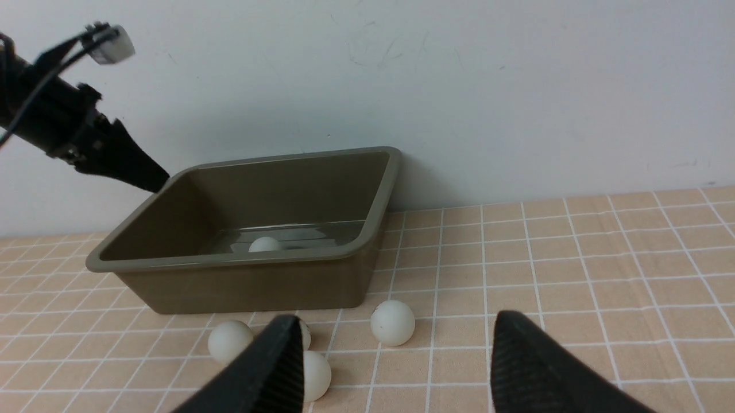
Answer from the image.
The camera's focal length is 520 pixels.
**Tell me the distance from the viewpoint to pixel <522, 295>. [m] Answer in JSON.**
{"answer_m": 0.493}

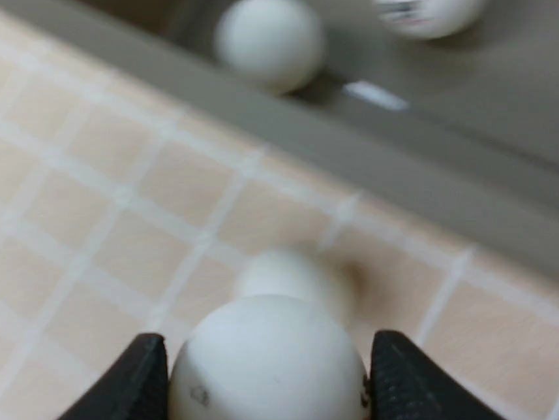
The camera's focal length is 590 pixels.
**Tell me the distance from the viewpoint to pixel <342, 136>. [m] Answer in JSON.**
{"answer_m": 0.143}

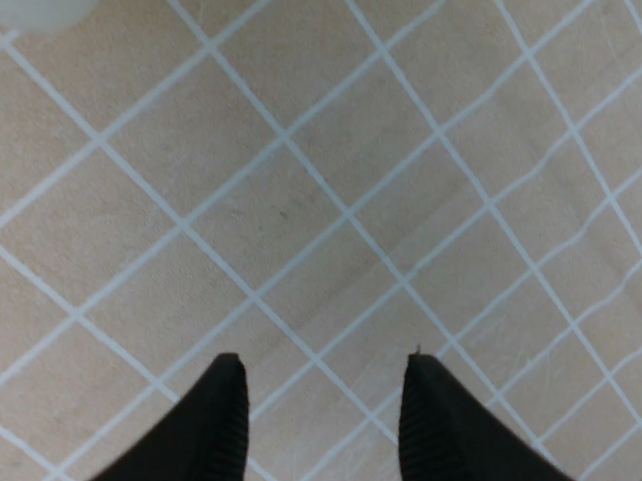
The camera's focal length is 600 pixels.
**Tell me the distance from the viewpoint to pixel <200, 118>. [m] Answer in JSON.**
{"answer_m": 0.205}

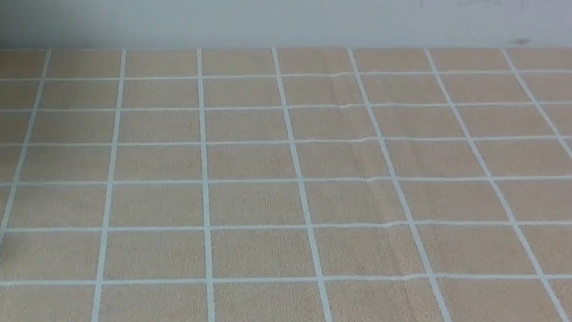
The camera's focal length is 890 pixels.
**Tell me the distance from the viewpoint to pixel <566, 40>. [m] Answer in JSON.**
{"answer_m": 0.610}

